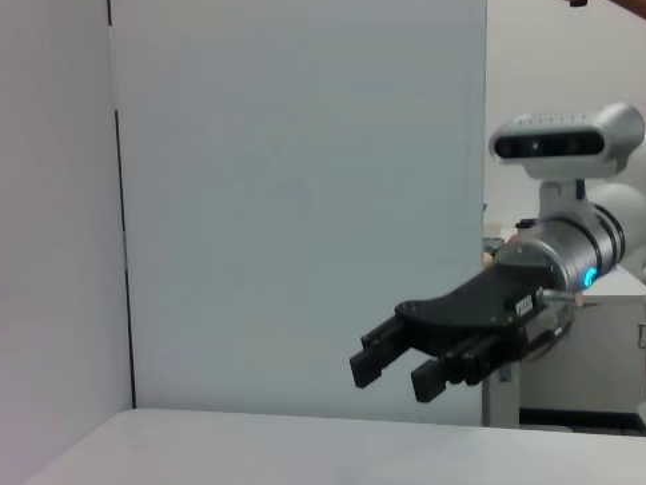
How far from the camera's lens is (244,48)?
2.760 ft

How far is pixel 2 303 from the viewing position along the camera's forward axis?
69.5 cm

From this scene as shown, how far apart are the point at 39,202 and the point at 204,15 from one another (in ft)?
0.85

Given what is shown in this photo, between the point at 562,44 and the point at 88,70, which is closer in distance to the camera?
the point at 88,70

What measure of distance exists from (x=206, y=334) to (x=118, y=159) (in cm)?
21.5

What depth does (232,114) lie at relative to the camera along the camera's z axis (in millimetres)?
856

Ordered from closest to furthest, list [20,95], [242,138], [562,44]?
[20,95], [242,138], [562,44]

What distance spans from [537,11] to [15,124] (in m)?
2.08

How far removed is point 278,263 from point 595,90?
6.187 feet

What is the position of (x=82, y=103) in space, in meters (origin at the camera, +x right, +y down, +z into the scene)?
(-0.239, -0.138, 0.817)

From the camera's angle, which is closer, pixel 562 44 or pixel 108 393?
pixel 108 393

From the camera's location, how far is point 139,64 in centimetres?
87.1

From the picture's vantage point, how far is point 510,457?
2.464ft

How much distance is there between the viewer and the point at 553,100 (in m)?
2.51

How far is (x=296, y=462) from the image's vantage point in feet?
2.48

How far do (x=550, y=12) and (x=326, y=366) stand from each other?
1.92 metres

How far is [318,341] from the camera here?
2.876ft

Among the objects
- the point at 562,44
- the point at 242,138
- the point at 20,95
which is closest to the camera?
the point at 20,95

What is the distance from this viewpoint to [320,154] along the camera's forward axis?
33.11 inches

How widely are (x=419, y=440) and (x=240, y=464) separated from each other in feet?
0.59

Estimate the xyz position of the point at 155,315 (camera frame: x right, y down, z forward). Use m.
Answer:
(-0.190, 0.083, 0.919)

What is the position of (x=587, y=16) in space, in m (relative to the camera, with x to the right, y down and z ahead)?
(0.785, -0.669, 2.457)

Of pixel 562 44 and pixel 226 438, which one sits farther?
pixel 562 44
